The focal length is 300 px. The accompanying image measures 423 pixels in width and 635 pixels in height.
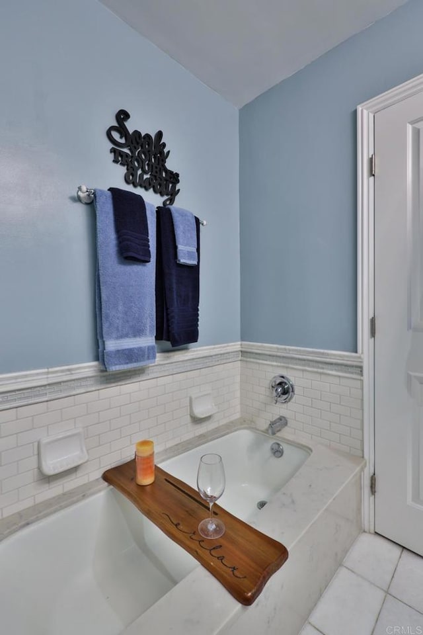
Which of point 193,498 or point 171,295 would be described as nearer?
point 193,498

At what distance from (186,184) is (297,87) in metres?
0.83

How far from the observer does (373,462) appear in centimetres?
145

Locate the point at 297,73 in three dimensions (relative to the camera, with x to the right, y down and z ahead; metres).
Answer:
(0.48, -1.37, 1.67)

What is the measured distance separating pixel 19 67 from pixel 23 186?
17.1 inches

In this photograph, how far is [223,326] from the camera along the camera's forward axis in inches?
76.0

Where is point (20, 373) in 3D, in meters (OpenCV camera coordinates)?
(-0.72, 0.21, 1.12)

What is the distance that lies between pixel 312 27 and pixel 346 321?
1.42m

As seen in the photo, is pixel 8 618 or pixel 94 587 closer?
pixel 8 618

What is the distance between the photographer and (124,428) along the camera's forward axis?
4.66 ft

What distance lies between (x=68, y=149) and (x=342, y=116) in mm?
1322

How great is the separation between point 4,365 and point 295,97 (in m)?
1.97

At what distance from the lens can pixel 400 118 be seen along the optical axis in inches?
51.7

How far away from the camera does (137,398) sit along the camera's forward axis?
1.47 meters

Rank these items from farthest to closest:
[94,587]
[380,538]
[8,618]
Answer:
[380,538] → [94,587] → [8,618]

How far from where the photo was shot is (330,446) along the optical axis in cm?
159

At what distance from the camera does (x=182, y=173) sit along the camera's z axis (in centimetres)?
166

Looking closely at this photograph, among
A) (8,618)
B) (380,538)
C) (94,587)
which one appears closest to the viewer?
(8,618)

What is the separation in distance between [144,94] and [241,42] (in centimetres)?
56

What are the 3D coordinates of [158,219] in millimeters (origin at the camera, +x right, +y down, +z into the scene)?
(-264, -486, 1479)

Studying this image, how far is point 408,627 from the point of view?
1.01 m

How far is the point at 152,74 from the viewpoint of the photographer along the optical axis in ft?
4.97

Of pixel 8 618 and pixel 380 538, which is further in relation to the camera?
pixel 380 538
